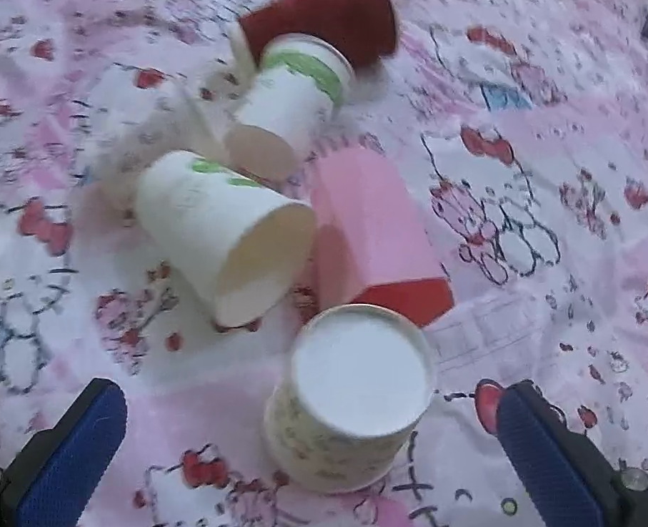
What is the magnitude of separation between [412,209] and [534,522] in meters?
0.176

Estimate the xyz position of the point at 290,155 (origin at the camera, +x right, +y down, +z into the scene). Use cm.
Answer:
(-2.0, -6.4, 25.5)

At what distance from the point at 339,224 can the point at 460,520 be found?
0.511 ft

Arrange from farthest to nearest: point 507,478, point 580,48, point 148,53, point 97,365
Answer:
point 580,48 → point 148,53 → point 97,365 → point 507,478

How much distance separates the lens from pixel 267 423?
0.199 m

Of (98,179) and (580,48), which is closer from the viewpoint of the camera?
(98,179)

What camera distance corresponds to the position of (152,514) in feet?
0.566

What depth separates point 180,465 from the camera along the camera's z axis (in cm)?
19.0

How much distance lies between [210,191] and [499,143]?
0.240 meters

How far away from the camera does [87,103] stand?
30.3 cm

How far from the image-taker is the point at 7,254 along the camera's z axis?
227 millimetres

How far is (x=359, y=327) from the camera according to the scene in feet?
0.534

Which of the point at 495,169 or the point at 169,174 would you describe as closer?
the point at 169,174

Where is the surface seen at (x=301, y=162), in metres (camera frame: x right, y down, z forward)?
(-0.014, -0.061, 0.263)

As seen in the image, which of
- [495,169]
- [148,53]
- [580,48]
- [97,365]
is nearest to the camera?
[97,365]

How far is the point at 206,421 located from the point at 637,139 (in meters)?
0.428

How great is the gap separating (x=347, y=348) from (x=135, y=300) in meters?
0.141

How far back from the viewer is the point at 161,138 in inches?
8.94

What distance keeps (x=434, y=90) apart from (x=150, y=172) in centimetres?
25.4

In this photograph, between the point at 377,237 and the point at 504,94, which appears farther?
the point at 504,94

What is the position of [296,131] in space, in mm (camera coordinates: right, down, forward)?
(-16, -78, 253)

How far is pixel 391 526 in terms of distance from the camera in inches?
6.81

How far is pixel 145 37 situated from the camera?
0.369 metres
